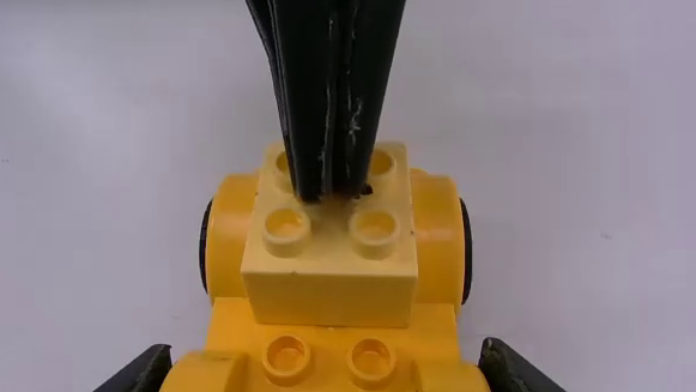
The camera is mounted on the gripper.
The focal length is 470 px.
Getting the TCP in line with the pale yellow block seen at (328, 297) takes 0 millimetres to the right and 17 millimetres up.
The depth of the pale yellow block seen at (328, 297) is 89 millimetres.
